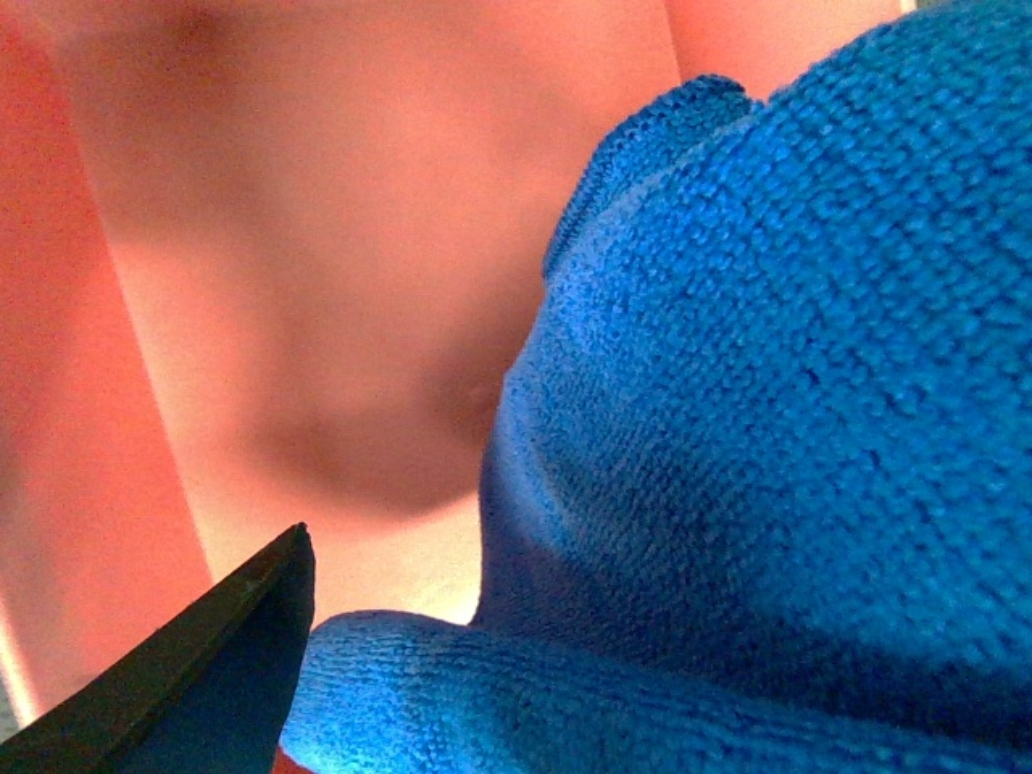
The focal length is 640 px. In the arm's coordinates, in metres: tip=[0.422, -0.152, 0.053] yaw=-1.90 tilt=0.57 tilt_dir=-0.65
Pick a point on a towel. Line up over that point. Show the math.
Towel: at (774, 402)
Where the gripper would land: (566, 538)
Gap right in the picture ≈ 0.010 m
Gap up in the picture ≈ 0.021 m
Picture right, in the arm's axes = (cos(yaw), sin(yaw)) = (cos(-1.90), sin(-1.90)) = (-0.323, -0.946)
Picture up, in the arm's axes = (-sin(yaw), cos(yaw)) = (0.946, -0.323)
Move = gap right * picture right + gap up * picture up = 0.010 * (-0.323, -0.946) + 0.021 * (0.946, -0.323) = (0.017, -0.016) m
Target = tip + move = (0.422, -0.152) + (0.017, -0.016) = (0.439, -0.168) m
Length of the move = sqrt(0.017^2 + (-0.016)^2) = 0.023 m
Lined up before the move (within 0.02 m)? 0.023 >= 0.02, so no
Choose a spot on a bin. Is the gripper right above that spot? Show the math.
Bin: at (321, 241)
Where the gripper would land: (566, 538)
Gap right in the picture ≈ -0.051 m
Gap up in the picture ≈ 0.078 m
Picture right, in the arm's axes = (cos(yaw), sin(yaw)) = (cos(-1.90), sin(-1.90)) = (-0.323, -0.946)
Picture up, in the arm's axes = (-sin(yaw), cos(yaw)) = (0.946, -0.323)
Move = gap right * picture right + gap up * picture up = -0.051 * (-0.323, -0.946) + 0.078 * (0.946, -0.323) = (0.090, 0.023) m
Target = tip + move = (0.422, -0.152) + (0.090, 0.023) = (0.512, -0.129) m
Length of the move = sqrt(0.090^2 + 0.023^2) = 0.093 m
Lined up (within 0.02 m)? 0.093 >= 0.02, so no
